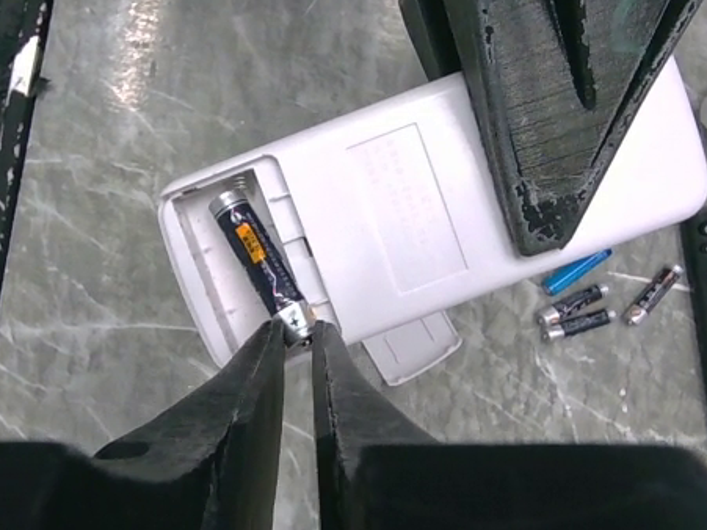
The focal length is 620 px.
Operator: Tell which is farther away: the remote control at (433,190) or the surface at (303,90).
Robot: surface at (303,90)
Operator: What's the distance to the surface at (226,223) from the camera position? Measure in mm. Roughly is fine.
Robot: 151
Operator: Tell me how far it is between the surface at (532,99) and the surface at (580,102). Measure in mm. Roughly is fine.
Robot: 11
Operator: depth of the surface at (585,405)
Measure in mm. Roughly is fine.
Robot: 378
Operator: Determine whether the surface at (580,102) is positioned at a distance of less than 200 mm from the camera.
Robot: Yes
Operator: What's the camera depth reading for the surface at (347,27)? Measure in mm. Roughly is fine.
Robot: 329
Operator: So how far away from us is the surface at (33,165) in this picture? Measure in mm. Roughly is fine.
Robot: 310
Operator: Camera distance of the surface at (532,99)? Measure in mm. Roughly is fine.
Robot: 141
